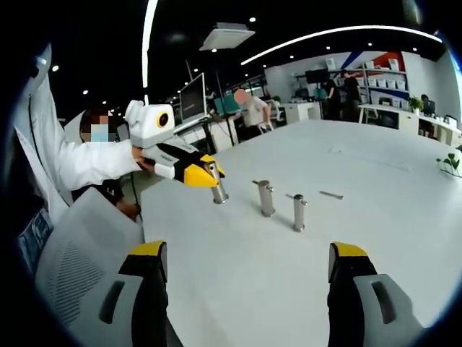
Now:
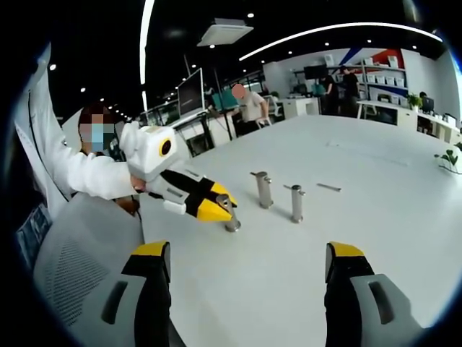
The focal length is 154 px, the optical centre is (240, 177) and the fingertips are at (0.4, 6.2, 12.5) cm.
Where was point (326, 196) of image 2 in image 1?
[328, 204]
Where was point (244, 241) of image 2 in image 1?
[245, 247]
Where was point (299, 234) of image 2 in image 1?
[301, 242]
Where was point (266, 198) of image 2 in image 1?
[267, 206]
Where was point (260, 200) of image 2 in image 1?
[262, 208]
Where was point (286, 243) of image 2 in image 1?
[288, 251]
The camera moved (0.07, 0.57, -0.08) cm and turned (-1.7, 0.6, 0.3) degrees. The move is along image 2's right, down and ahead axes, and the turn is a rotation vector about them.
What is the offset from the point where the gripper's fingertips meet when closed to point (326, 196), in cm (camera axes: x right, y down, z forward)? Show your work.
Same point in image 1: (328, 204)
Lens distortion: too large to triangulate
Estimated depth ≈ 25.2 cm
Right of the camera ≈ 15.9 cm
Down from the camera ≈ 3.5 cm
From the fingertips = (right, down, depth) − fingertips = (15.9, 3.5, 25.2) − (0.4, 6.2, 12.5) = (15.5, -2.7, 12.7) cm
Is that point where the fingertips would close? no
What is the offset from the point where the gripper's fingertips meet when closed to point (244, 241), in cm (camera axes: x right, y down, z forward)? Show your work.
Same point in image 1: (245, 247)
Lens distortion: small
With the camera's turn undone = (245, 247) rotated by (1.7, -0.6, -0.3) degrees = (244, 242)
Disparity in y = 242 − 241 = 1 px, too small to triangulate
Estimated depth ≈ 21.5 cm
Right of the camera ≈ 0.6 cm
Down from the camera ≈ 9.5 cm
From the fingertips = (right, down, depth) − fingertips = (0.6, 9.5, 21.5) − (0.4, 6.2, 12.5) = (0.2, 3.3, 9.0) cm
Is that point where the fingertips would close? no
